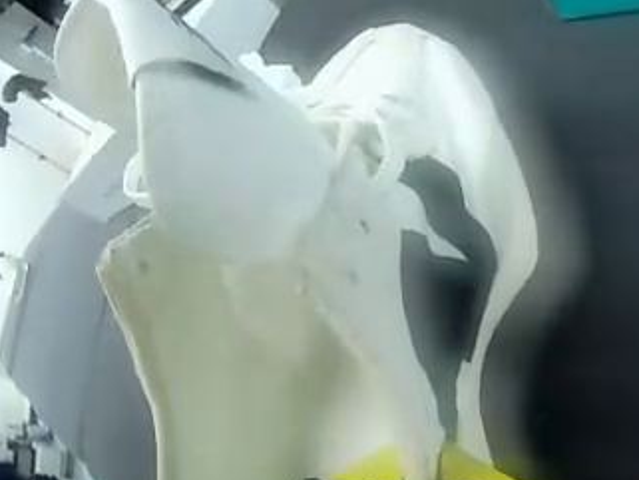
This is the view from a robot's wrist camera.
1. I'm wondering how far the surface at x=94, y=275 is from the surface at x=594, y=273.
69.5 centimetres
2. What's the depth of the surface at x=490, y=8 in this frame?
27.4 centimetres
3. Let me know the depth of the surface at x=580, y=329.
14.3 centimetres
